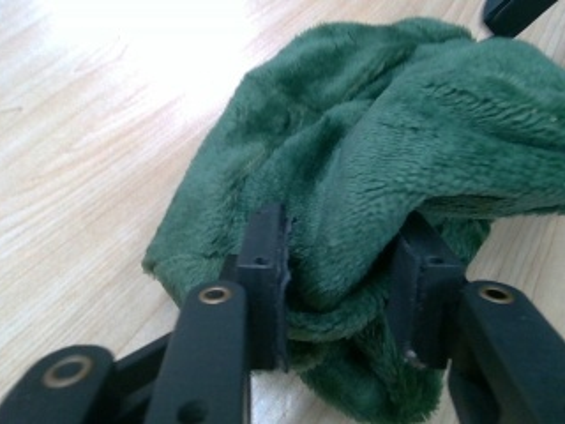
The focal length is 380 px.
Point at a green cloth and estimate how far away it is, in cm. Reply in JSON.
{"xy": [399, 119], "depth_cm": 8.6}
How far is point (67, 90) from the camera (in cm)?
22.3
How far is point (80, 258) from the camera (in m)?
0.172
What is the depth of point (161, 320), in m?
0.156
